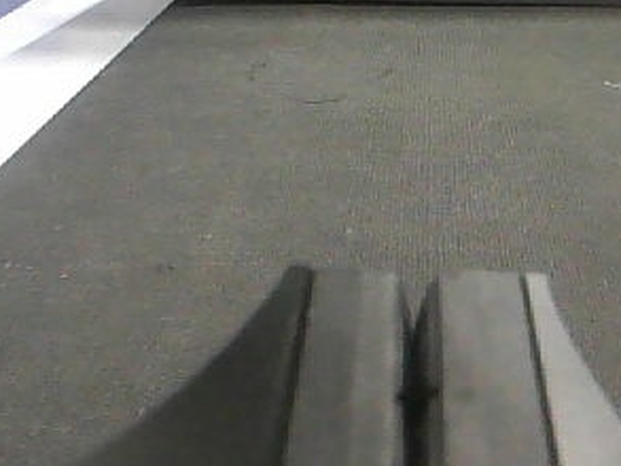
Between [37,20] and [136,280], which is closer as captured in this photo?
[136,280]

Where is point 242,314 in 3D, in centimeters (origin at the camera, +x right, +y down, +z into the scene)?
(-2.9, 3.4, 45.4)

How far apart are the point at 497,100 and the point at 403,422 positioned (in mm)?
644

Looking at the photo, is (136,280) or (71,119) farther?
(71,119)

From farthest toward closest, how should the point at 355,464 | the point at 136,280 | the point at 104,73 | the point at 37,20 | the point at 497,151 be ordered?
the point at 37,20
the point at 104,73
the point at 497,151
the point at 136,280
the point at 355,464

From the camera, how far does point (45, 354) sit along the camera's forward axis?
43.4 cm

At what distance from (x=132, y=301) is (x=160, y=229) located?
7.8 centimetres

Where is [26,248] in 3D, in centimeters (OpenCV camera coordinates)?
(-13.9, 0.7, 53.0)

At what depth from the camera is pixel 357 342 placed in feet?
0.32

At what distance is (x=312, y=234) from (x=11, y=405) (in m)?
0.18

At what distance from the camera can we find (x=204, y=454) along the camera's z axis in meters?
0.08

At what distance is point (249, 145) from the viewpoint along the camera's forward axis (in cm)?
65.1

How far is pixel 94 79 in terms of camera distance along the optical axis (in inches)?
32.45

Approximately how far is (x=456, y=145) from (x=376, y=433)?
562mm

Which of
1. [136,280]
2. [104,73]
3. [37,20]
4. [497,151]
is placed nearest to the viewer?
[136,280]

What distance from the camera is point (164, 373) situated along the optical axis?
41.4 centimetres

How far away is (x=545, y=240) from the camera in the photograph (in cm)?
51.4

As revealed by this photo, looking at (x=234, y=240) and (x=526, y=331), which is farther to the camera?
(x=234, y=240)

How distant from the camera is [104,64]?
849 mm

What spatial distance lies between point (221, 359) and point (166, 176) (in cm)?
51.9

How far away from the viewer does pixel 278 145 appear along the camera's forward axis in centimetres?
64.8

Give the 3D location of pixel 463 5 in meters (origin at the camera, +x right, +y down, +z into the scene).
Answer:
(0.146, -0.220, 0.981)
